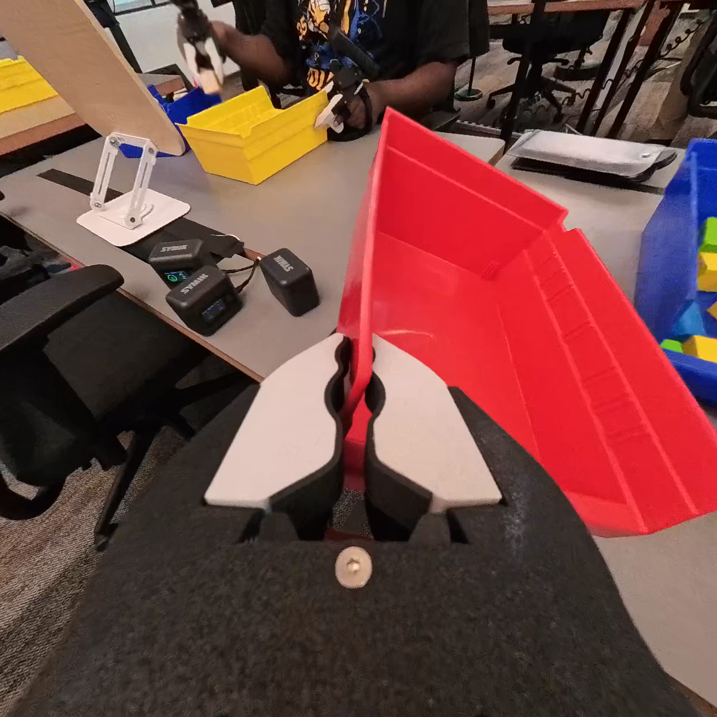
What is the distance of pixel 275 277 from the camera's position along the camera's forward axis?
375mm

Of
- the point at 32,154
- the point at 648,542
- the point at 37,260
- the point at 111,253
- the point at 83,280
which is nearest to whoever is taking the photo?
the point at 648,542

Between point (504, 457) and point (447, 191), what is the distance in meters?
0.308

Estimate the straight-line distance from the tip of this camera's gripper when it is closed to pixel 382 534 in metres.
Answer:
0.168

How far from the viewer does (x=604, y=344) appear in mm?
224

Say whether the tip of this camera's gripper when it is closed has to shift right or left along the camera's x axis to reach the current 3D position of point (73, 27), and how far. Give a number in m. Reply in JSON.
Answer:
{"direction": "left", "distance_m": 0.387}

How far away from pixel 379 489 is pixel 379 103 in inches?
37.10

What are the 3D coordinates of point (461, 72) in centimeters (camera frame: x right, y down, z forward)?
(110.6, -307.7, 323.4)

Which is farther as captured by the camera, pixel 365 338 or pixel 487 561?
pixel 365 338

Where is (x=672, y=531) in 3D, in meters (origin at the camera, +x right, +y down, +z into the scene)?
(0.223, 0.123, 0.214)

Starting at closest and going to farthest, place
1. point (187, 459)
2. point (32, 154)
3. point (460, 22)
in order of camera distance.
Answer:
point (187, 459) < point (460, 22) < point (32, 154)

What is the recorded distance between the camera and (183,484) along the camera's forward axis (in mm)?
66

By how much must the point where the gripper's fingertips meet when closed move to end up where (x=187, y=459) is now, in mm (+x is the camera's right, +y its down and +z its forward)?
(-39, 34, -72)

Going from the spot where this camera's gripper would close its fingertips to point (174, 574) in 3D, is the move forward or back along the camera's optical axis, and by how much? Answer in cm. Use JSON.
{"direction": "back", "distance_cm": 9.2}

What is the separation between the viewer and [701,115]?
1.198m

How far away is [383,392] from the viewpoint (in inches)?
3.63

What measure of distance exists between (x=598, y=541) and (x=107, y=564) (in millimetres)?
285

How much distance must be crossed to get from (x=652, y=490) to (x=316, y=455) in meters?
0.216

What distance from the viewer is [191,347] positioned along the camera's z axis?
637mm

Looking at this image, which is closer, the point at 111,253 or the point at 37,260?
the point at 111,253

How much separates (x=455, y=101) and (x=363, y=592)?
3812 millimetres

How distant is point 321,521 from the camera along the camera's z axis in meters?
0.222

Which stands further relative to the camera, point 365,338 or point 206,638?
point 365,338

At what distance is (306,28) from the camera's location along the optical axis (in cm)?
81.7

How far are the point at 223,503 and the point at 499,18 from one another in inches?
117.75

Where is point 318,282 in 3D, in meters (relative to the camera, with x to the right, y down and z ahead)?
(-0.060, -0.114, 0.452)

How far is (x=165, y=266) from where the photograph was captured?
0.433 metres
